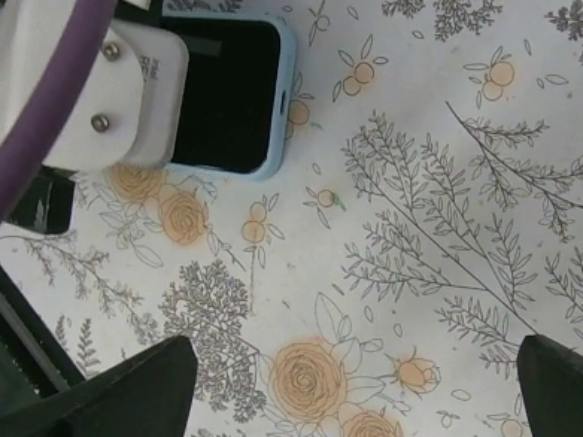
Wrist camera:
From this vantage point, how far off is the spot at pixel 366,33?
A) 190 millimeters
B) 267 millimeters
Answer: B
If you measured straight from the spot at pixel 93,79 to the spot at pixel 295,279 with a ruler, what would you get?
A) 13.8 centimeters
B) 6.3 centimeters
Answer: A
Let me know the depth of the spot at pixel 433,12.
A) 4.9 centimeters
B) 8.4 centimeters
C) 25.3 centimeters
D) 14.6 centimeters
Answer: C
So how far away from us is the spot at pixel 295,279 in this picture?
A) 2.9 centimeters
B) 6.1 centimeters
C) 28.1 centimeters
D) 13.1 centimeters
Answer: C
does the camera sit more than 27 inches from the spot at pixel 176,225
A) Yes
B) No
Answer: B
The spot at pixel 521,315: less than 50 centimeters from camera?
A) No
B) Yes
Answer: B
